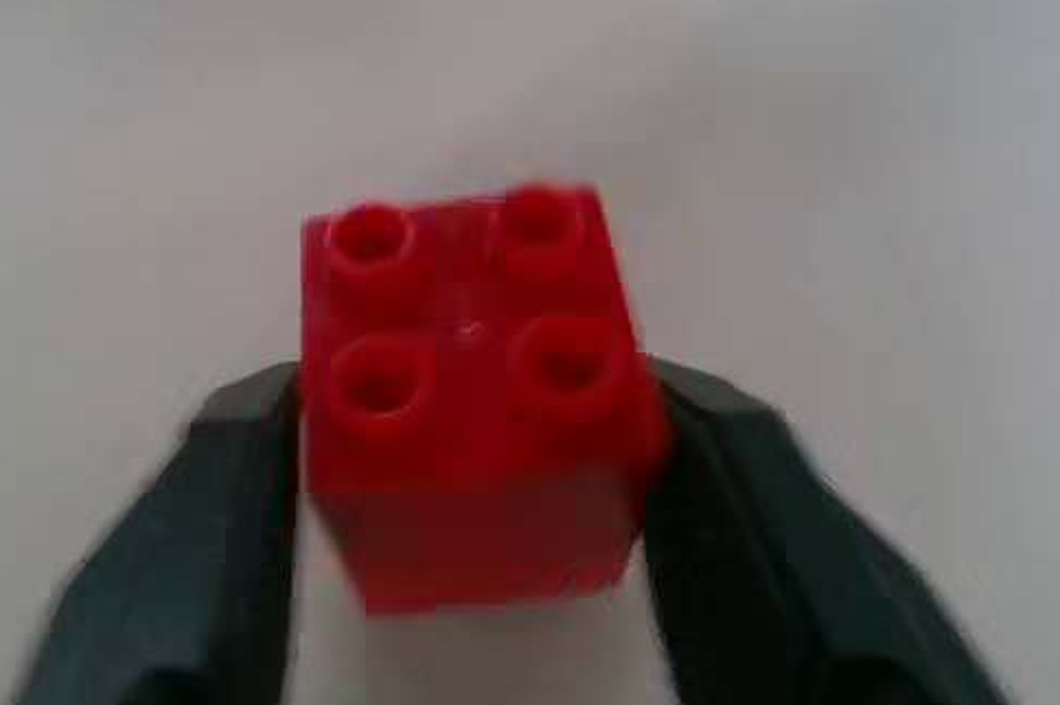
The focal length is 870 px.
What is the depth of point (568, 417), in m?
0.07
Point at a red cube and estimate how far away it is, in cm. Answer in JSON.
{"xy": [487, 428], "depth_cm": 7.8}
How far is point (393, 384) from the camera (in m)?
0.08
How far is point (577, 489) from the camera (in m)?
0.08
